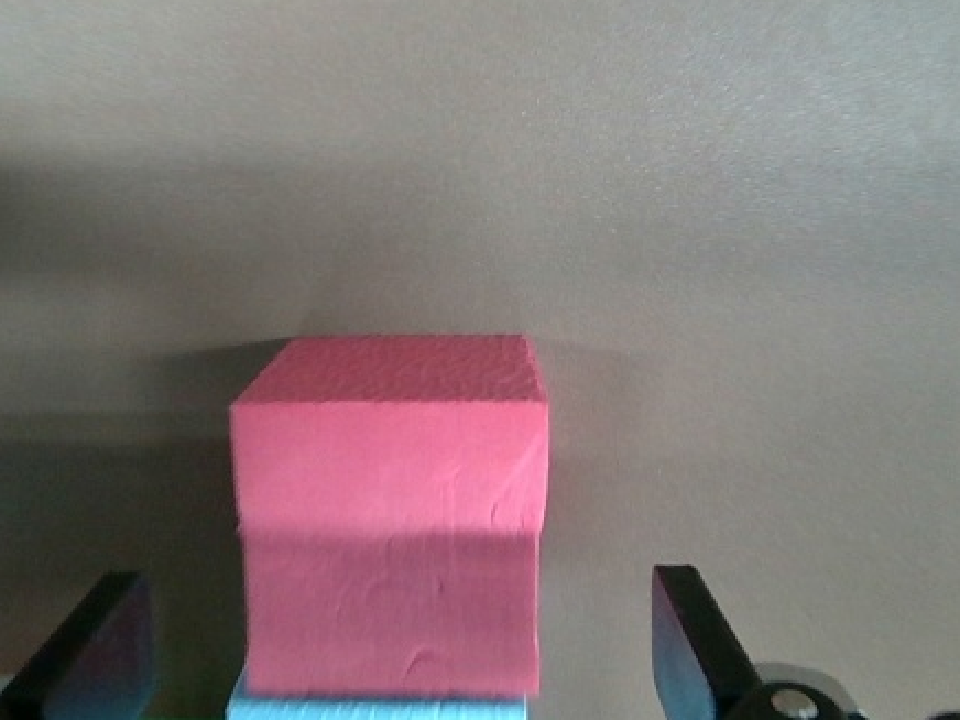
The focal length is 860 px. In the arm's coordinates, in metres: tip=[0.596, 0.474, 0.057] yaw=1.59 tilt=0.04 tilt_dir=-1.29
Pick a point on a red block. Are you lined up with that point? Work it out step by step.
Red block: at (388, 500)
Going straight down, the gripper lands at: (402, 584)
Offset right in the image ≈ -0.002 m
Offset up in the image ≈ 0.020 m
Image right, in the arm's axes = (cos(yaw), sin(yaw)) = (cos(1.59), sin(1.59)) = (-0.019, 1.000)
Image up, in the arm's axes = (-sin(yaw), cos(yaw)) = (-1.000, -0.019)
Move = offset right · image right + offset up · image up = -0.002 · (-0.019, 1.000) + 0.020 · (-1.000, -0.019) = (-0.020, -0.002) m
Target = tip + move = (0.596, 0.474) + (-0.020, -0.002) = (0.576, 0.472) m
Distance to move = √((-0.020)² + (-0.002)²) = 0.02010 m
Lined up (within 0.02 m)? 0.02010 ≥ 0.02, so no
